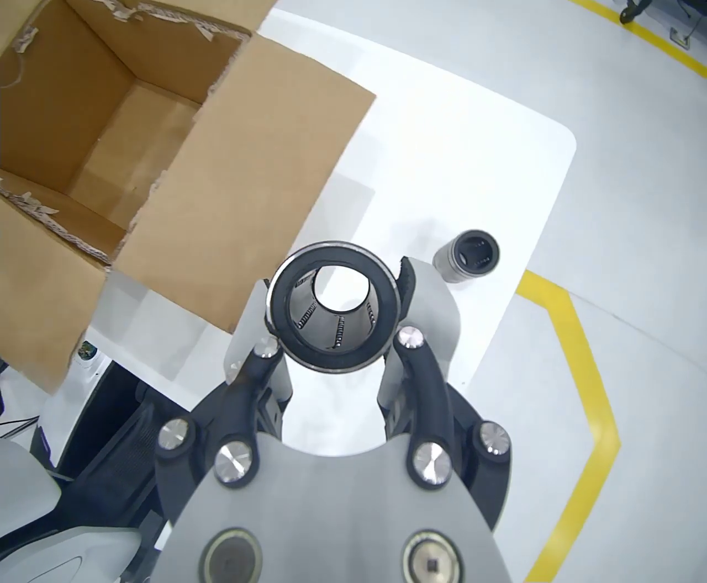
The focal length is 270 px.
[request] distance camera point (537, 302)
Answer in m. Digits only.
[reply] 0.896
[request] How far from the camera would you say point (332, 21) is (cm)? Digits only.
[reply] 113.9
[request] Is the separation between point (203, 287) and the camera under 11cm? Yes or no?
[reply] no
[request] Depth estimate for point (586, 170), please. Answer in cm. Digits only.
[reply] 97.3
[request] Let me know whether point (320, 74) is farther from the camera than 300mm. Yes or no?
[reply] no
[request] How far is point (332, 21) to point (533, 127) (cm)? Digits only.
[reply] 130.0
